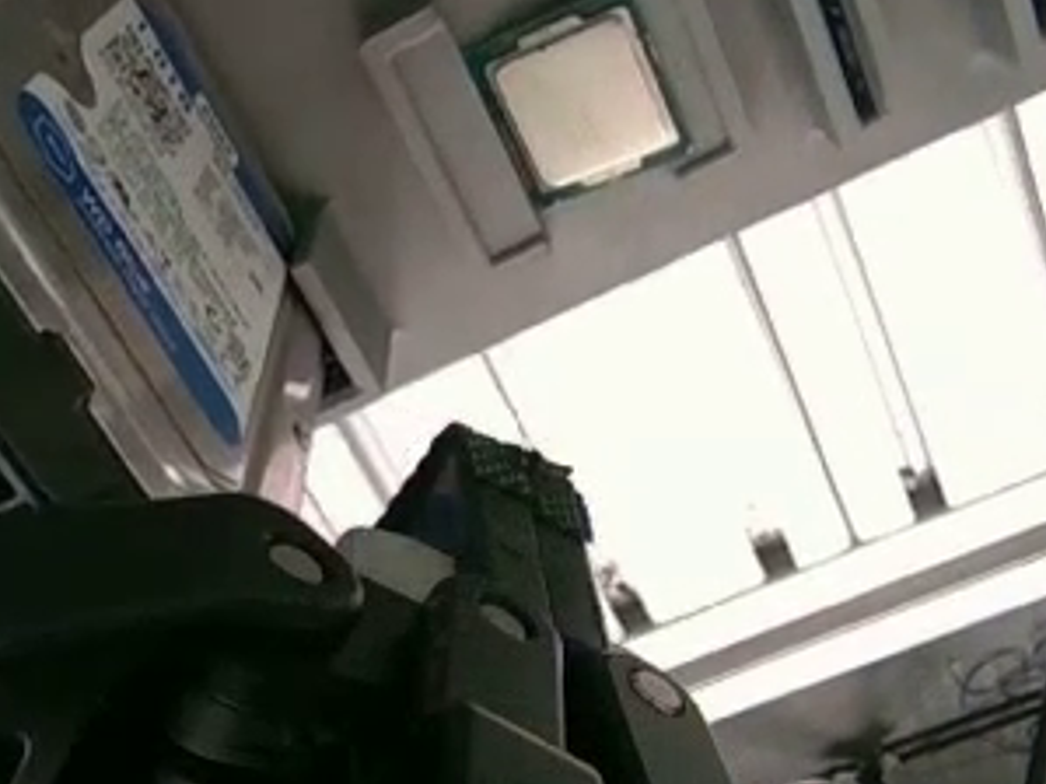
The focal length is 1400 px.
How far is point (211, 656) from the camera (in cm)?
10.5
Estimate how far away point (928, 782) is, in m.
1.457
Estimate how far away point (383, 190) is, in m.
0.302
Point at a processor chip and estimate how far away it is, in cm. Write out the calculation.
Location: (571, 82)
Edges: (550, 27), (612, 175)
Apparent span = √((612 − 550)² + (175 − 27)²) = 160 px
Real span ≈ 3.2 cm
Distance = focal length × real span / apparent span = 1400 × 3.2 / 160 = 28.0 cm
